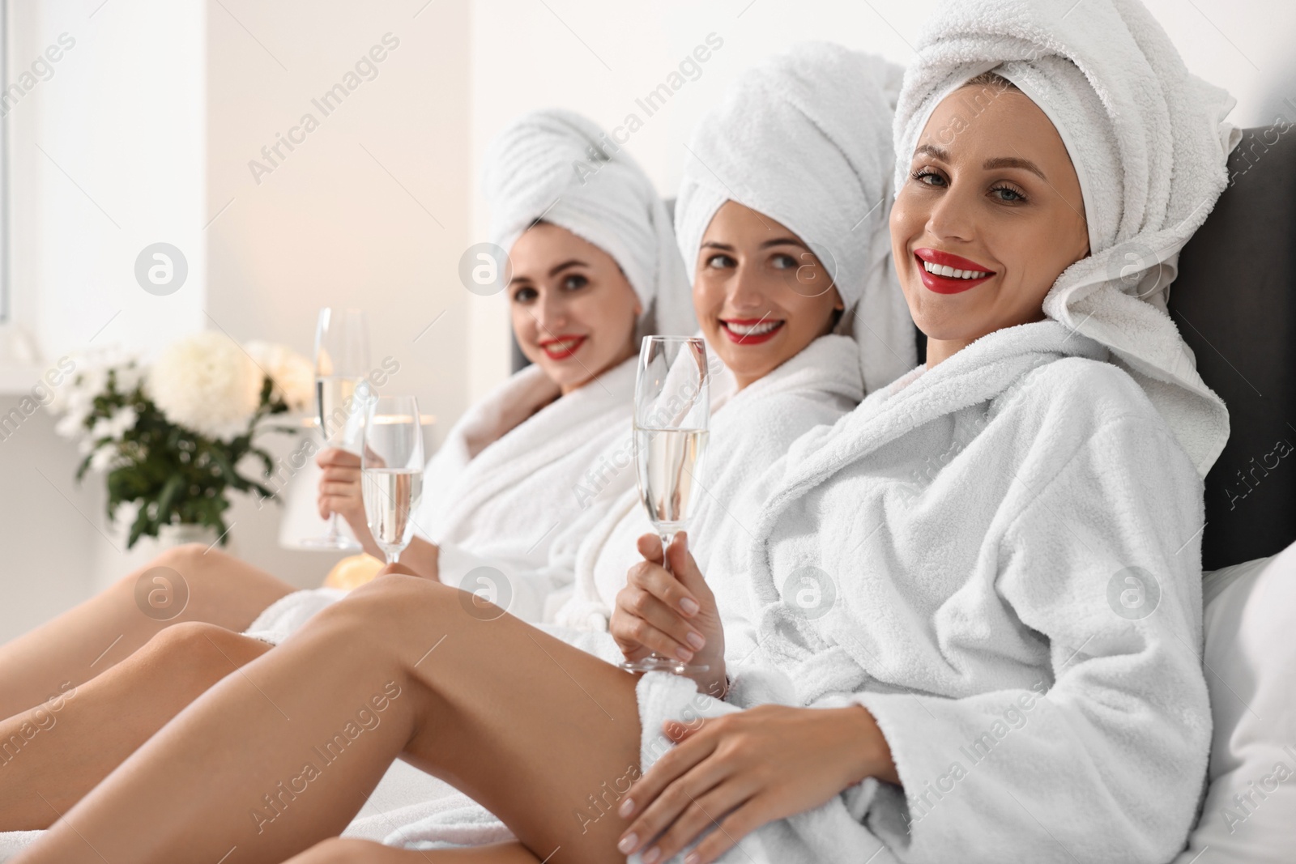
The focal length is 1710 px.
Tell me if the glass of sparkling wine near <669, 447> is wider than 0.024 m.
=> yes
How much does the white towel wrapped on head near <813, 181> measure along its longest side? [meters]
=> The physical length of the white towel wrapped on head near <813, 181> comes to roughly 0.33 m.
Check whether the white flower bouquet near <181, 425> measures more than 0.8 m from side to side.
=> no
